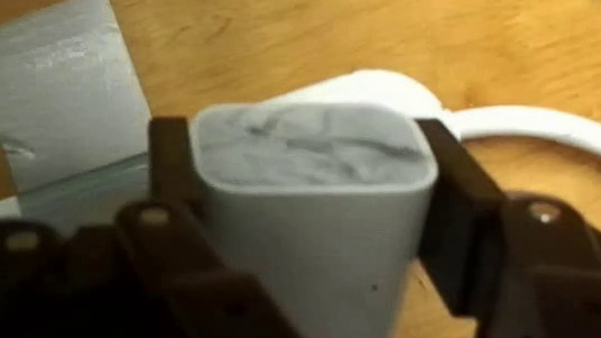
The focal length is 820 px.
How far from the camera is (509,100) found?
0.282 m

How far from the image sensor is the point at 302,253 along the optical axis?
148mm

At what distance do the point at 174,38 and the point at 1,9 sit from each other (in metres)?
0.055

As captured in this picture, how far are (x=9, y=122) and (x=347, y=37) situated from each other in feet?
0.365

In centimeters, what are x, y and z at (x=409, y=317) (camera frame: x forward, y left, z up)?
(26.5, -3.3, -4.6)

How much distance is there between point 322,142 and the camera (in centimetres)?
15.2

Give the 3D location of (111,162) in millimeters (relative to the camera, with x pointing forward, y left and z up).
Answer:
(249, 58, 2)

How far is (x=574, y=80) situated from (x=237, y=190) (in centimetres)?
18.2

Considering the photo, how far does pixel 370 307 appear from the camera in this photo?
16.0 centimetres

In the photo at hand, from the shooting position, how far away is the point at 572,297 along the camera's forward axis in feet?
0.375

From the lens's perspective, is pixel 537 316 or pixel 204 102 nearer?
pixel 537 316

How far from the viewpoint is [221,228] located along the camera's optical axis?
143 millimetres

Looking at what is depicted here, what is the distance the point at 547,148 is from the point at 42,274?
213 mm

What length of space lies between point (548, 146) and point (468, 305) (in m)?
0.154

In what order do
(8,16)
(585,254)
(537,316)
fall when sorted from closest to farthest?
1. (537,316)
2. (585,254)
3. (8,16)

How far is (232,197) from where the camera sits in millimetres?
139

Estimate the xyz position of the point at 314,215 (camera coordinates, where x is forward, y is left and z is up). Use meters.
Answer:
(0.144, -0.002, -0.008)

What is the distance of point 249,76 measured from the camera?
0.861 feet

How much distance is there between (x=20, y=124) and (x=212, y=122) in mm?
114

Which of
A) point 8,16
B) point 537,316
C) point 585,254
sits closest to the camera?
point 537,316

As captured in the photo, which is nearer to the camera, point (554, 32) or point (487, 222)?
point (487, 222)

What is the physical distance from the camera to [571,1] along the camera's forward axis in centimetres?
29.2

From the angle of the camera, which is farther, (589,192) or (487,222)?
(589,192)
